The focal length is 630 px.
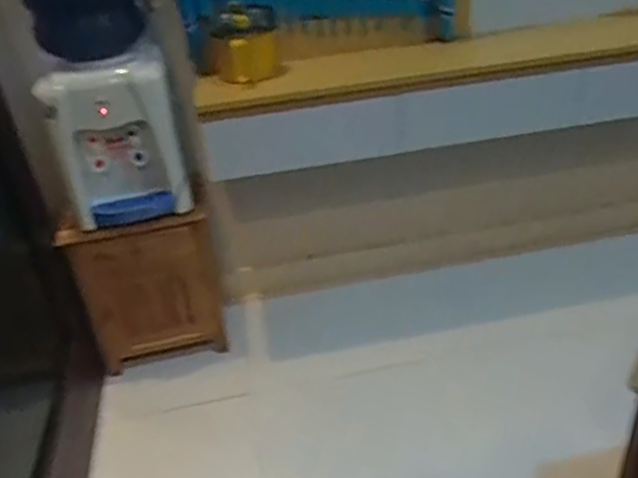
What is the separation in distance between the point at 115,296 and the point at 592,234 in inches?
64.11

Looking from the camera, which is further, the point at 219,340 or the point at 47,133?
the point at 219,340

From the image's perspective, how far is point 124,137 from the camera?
5.217ft

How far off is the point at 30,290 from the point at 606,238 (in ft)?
6.180

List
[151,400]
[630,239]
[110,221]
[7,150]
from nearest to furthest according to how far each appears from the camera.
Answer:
1. [7,150]
2. [110,221]
3. [151,400]
4. [630,239]

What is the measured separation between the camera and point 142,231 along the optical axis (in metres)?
1.716

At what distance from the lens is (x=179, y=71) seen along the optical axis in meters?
1.822

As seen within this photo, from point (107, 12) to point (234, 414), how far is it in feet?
3.504

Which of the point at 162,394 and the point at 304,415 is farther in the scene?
the point at 162,394

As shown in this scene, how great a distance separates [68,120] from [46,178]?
0.160m

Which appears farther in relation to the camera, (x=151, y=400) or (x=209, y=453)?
(x=151, y=400)

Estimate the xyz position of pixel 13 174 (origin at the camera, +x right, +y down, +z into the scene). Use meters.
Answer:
(-0.743, -0.157, 1.532)

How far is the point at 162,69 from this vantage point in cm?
174.4

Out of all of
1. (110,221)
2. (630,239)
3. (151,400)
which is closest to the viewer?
(110,221)

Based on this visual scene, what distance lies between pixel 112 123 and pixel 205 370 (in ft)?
2.565

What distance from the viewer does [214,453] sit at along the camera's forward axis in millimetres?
1572

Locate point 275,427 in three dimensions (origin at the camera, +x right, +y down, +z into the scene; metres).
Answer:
(-0.110, 0.479, 1.593)

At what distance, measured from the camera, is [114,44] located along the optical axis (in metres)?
1.620

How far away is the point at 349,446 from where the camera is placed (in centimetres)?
161.0

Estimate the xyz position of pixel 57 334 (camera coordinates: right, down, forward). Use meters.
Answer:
(-0.722, 0.263, 1.736)

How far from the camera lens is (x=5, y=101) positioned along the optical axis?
1455mm

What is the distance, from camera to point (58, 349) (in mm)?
1715

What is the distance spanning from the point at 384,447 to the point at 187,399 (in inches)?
24.39
